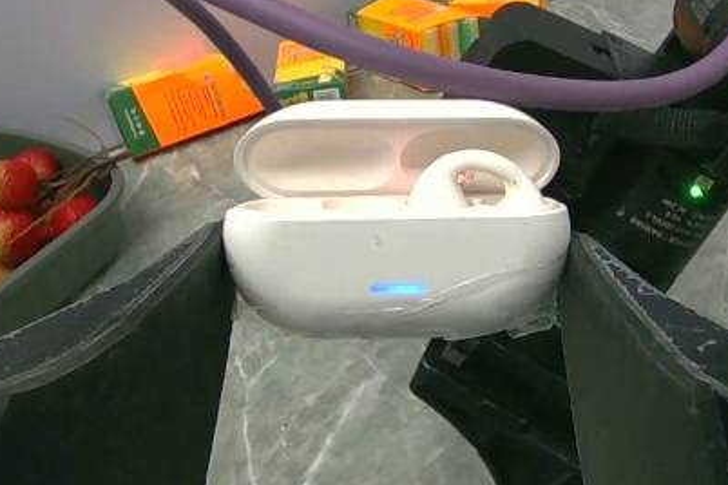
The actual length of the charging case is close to 6.4 cm.
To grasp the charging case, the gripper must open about 4.6 cm.
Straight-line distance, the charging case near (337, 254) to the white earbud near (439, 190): 2.2 cm.
